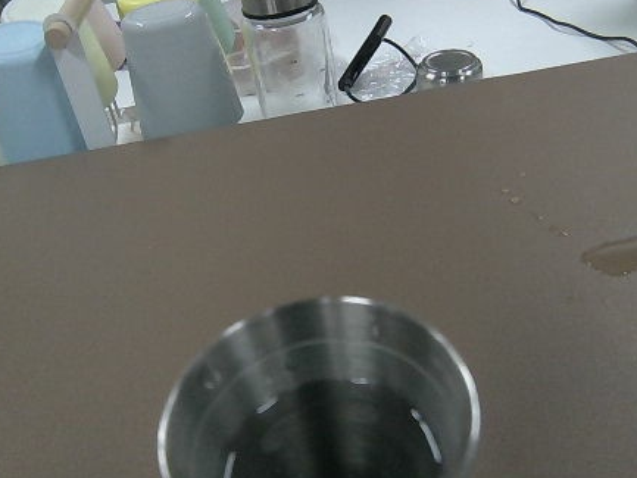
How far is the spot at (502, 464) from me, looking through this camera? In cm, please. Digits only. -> 21.8
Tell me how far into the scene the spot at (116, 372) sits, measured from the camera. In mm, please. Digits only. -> 277
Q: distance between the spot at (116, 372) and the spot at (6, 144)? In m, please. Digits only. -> 0.271
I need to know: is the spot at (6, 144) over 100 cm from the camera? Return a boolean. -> false
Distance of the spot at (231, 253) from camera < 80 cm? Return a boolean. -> true
